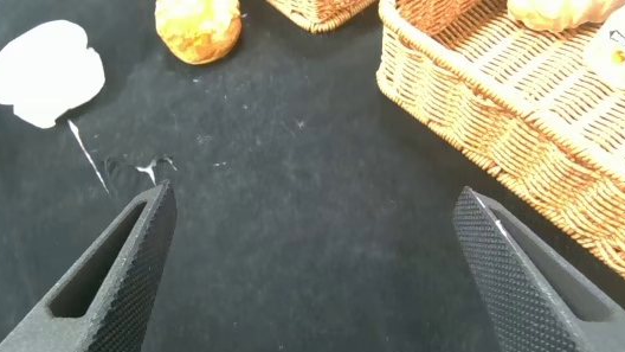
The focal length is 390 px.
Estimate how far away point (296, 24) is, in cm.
36.5
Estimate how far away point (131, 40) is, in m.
0.402
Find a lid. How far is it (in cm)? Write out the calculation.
Position in the image: (44, 72)
Edges: (2, 104), (87, 45)
Size in pixels = sqrt((87 - 2)**2 + (104 - 45)**2) = 103 px
Actual size ~ 9.3 cm
Distance from the camera = focal length * actual size / size in pixels = 390 * 9.3 / 103 = 35.2 cm
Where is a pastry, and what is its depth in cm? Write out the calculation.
Position in the image: (198, 27)
Edges: (158, 32), (240, 32)
Size in pixels = 240 - 158 = 82 px
Actual size ~ 7.5 cm
Distance from the camera = focal length * actual size / size in pixels = 390 * 7.5 / 82 = 35.7 cm
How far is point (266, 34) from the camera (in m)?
0.367
